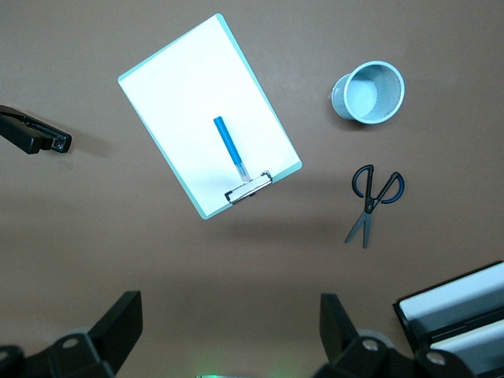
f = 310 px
In the photo, does the blue marker appear to the left of the hand?
A) No
B) Yes
B

Camera-to-blue marker range?
A) 1.20 meters
B) 0.56 meters
B

